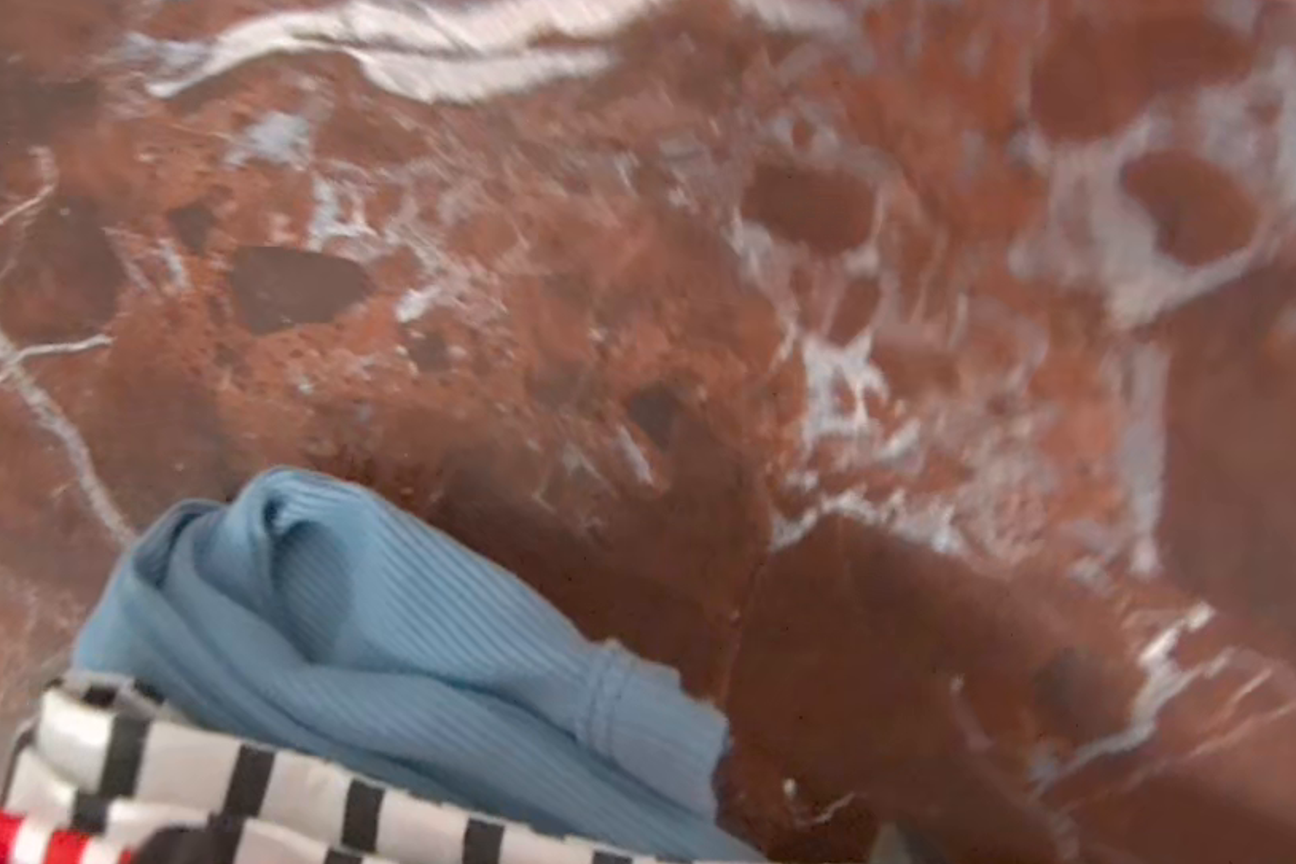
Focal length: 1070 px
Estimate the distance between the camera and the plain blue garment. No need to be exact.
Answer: 16 cm.
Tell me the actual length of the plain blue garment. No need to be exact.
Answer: 10 cm.
